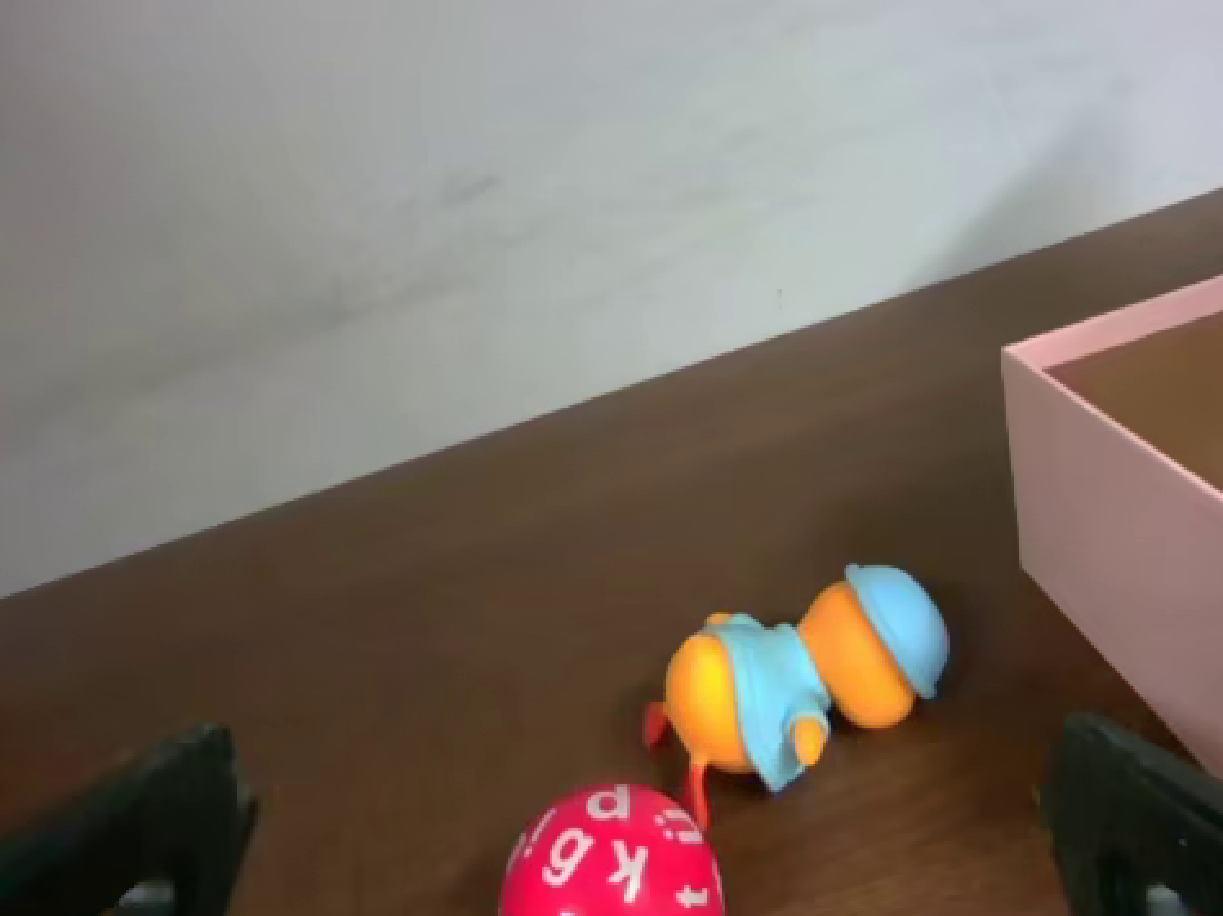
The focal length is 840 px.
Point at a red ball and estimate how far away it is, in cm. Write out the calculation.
Location: (612, 868)
Edges: (512, 856), (713, 856)
Size in pixels = 713 - 512 = 201 px
Actual size ≈ 5.4 cm
Depth = focal length × actual size / size in pixels = 840 × 5.4 / 201 = 22.6 cm
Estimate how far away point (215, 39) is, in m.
0.502
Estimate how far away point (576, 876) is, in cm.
21.2
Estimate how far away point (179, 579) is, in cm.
57.9
